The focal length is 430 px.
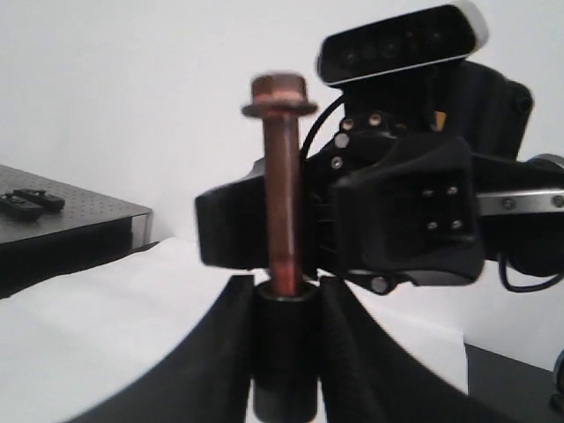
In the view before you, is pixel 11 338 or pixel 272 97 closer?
pixel 272 97

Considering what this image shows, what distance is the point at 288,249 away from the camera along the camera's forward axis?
0.104 m

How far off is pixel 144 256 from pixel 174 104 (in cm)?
28.0

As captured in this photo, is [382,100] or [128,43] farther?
[128,43]

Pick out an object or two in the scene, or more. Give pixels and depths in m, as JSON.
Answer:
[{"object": "black sleeve", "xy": [284, 353], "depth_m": 0.101}, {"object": "copper bolt", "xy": [282, 176], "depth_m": 0.104}]

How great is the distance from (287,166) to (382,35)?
0.107m

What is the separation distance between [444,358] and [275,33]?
0.566 metres

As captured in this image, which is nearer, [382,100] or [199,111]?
[382,100]

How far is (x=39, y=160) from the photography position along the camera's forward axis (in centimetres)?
92.3

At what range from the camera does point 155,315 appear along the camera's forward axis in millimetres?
580

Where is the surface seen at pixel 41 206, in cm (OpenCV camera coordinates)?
(-39.3, 2.3, 71.7)

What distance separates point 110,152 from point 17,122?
0.236 metres

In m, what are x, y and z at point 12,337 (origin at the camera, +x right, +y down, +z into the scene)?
(-0.299, 0.161, 0.487)

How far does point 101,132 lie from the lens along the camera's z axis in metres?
0.861

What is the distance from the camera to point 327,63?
0.196 m

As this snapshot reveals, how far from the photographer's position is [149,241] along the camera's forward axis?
0.869 meters

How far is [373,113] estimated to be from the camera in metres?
0.195

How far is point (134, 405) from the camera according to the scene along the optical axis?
62 mm
